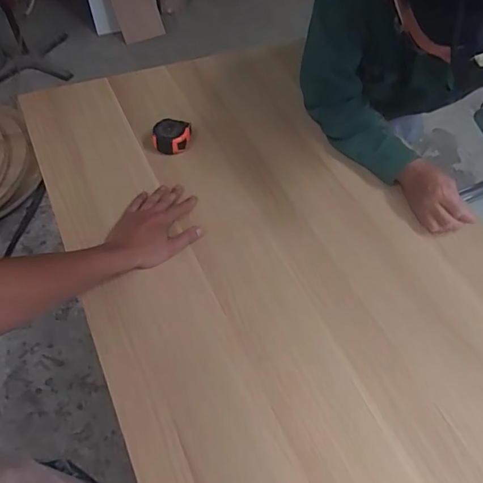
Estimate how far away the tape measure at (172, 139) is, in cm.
82.0
